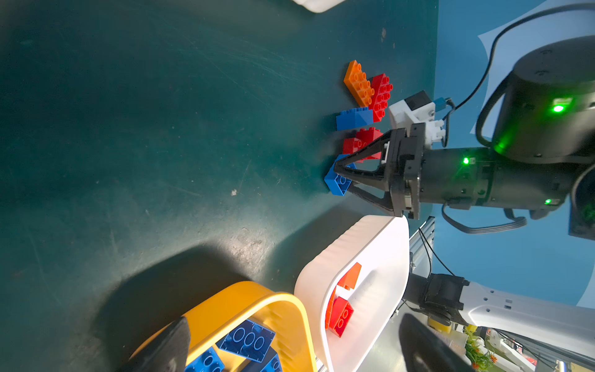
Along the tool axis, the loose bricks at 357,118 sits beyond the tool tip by 0.24 meters.
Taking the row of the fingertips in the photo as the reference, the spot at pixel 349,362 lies below it.
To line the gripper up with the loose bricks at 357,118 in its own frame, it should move 0.09 meters to the right and 0.06 meters up.
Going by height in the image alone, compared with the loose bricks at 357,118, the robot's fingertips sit lower.
